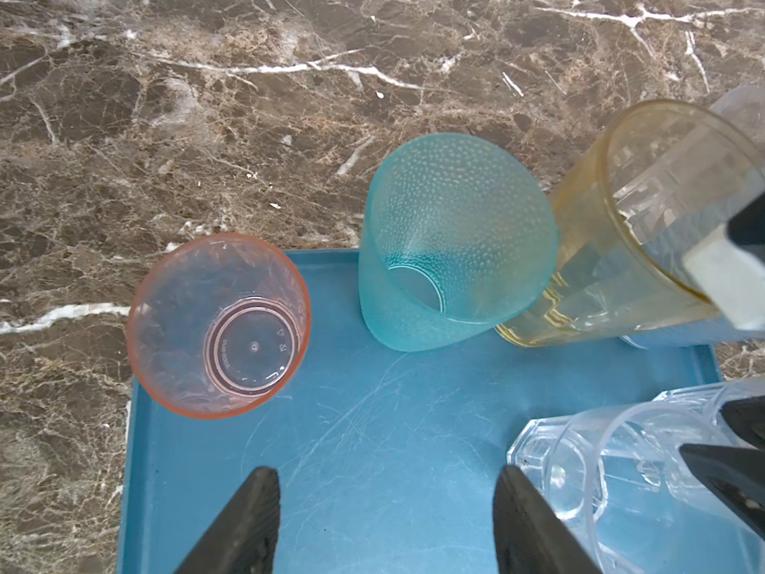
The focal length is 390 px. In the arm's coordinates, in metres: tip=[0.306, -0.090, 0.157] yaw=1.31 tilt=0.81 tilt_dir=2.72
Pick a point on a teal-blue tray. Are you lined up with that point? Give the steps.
Teal-blue tray: pixel (375, 415)
Going straight down, the gripper lands at: (340, 449)
Error right in the image: about 0.021 m
Error up in the image: about 0.017 m
Image right, in the arm's axes = (cos(yaw), sin(yaw)) = (cos(1.31), sin(1.31)) = (0.258, 0.966)
Image up, in the arm's axes = (-sin(yaw), cos(yaw)) = (-0.966, 0.258)
Move = error right * image right + error up * image up = 0.021 * (0.258, 0.966) + 0.017 * (-0.966, 0.258) = (-0.011, 0.025) m
New position = tip + move = (0.306, -0.090) + (-0.011, 0.025) = (0.295, -0.065) m
Length of the move = sqrt((-0.011)^2 + 0.025^2) = 0.027 m
Lined up (within 0.02 m)? 0.027 >= 0.02, so no
